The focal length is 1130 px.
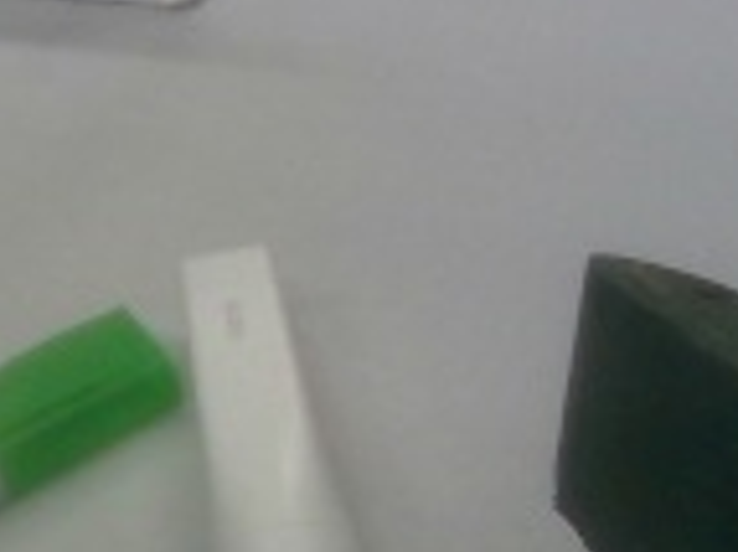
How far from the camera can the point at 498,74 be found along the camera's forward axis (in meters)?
0.30

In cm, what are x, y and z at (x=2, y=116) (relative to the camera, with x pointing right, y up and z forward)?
(-10.3, 4.5, 30.3)

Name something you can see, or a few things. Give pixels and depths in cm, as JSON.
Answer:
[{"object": "white stick", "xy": [276, 487], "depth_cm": 17.7}, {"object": "green highlighter", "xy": [33, 410], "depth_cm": 20.2}]

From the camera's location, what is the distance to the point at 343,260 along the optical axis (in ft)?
0.82

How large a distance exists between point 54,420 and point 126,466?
17 mm

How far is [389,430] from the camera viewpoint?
0.21m

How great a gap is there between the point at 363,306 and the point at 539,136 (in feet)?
0.22

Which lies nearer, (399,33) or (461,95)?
(461,95)

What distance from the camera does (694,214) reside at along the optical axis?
254 mm

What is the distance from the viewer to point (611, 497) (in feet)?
0.33

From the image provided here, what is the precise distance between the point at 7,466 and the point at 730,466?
0.15m

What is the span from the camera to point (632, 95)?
0.29 meters

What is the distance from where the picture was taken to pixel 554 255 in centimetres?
24.7

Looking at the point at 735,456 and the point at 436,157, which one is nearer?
the point at 735,456

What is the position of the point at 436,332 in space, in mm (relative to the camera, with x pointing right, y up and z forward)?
(12, -11, 233)

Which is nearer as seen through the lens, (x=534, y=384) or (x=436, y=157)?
(x=534, y=384)

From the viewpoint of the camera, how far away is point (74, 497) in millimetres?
206

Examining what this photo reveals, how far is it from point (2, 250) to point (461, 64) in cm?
12.8
